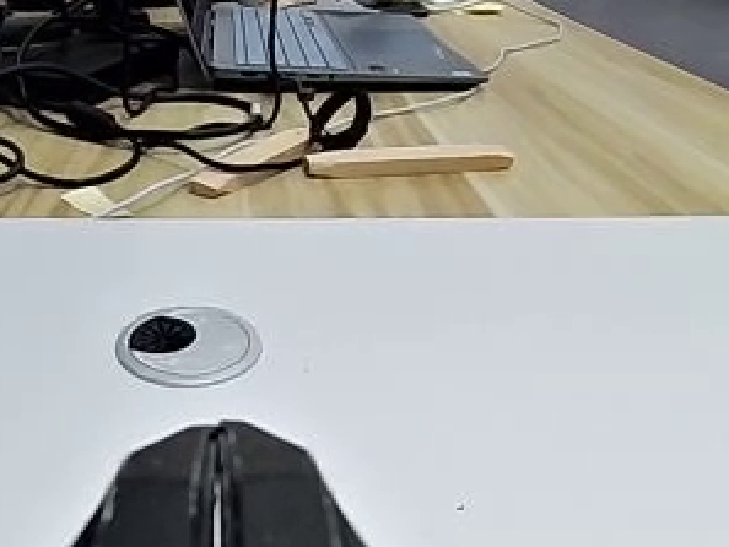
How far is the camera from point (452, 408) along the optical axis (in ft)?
0.873

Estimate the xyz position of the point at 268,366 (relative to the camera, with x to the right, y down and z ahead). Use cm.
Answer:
(-3.5, 3.5, 27.8)

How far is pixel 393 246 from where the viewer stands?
381mm

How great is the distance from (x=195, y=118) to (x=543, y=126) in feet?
0.856

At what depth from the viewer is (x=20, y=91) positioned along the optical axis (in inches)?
21.91

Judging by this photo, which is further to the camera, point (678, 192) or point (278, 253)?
point (678, 192)

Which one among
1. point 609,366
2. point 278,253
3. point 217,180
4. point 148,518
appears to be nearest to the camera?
point 148,518

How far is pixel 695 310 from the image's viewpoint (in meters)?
0.346

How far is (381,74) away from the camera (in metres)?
0.687

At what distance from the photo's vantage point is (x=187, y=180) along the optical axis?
464 millimetres

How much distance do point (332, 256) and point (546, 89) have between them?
16.33 inches

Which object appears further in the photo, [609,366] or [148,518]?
[609,366]

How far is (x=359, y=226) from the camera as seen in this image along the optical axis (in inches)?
15.73

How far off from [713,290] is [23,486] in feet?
0.989

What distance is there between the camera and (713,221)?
436mm

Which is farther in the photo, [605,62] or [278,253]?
[605,62]

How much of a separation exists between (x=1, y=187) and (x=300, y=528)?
1.406 feet

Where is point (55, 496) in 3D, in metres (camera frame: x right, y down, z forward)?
(-0.091, 0.065, 0.203)

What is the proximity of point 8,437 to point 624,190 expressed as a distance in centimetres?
40.0

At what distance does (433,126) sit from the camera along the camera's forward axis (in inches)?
23.63

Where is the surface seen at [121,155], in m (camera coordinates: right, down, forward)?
(-0.163, -0.081, 0.500)

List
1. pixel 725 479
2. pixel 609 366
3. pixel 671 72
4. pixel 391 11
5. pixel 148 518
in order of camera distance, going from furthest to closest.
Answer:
pixel 391 11
pixel 671 72
pixel 609 366
pixel 725 479
pixel 148 518

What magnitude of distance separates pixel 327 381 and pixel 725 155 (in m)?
0.408
